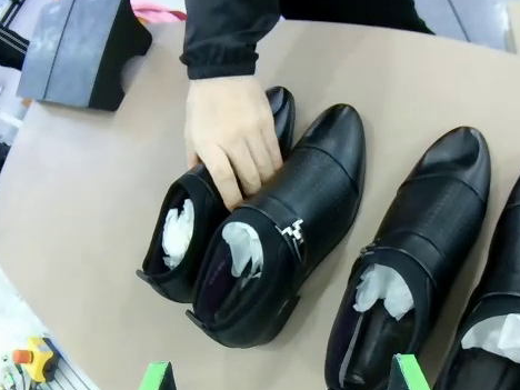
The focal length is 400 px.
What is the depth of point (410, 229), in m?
0.304
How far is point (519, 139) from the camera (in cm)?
33.7
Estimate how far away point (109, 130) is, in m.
0.650
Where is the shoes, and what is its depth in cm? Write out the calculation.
Pixel: (410, 256)
Edge pixels: (368, 246), (450, 287)
Apparent size = √((450 - 368)² + (287 - 246)²) = 92 px
Real size ≈ 7.1 cm
Distance from the camera = focal length · real size / apparent size = 400 · 7.1 / 92 = 30.9 cm
